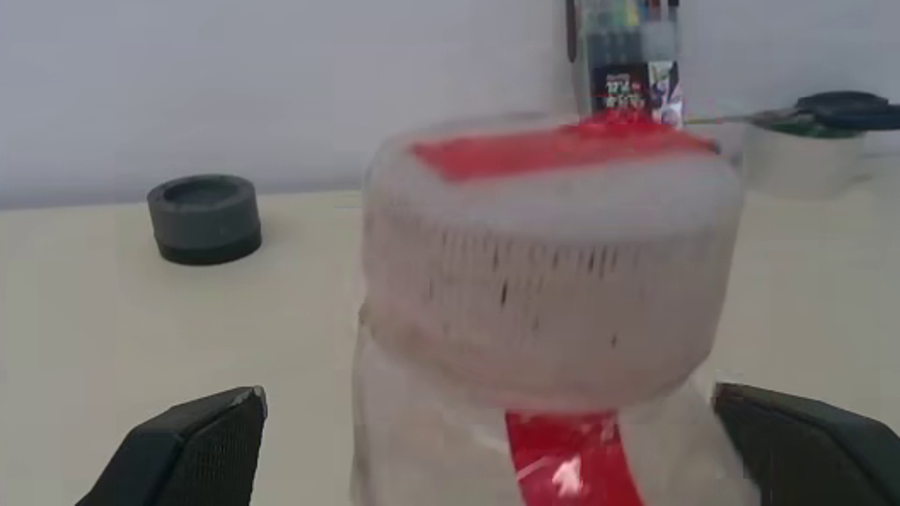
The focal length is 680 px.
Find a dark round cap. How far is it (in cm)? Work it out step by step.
Pixel: (207, 224)
Edge pixels: (154, 227), (256, 211)
Size in pixels = sqrt((256 - 154)^2 + (227 - 211)^2) = 103 px
True size: about 6.0 cm
Depth = focal length * true size / size in pixels = 680 * 6.0 / 103 = 39.6 cm
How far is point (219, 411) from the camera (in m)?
0.09
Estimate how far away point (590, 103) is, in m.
0.47
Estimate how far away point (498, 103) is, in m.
0.53
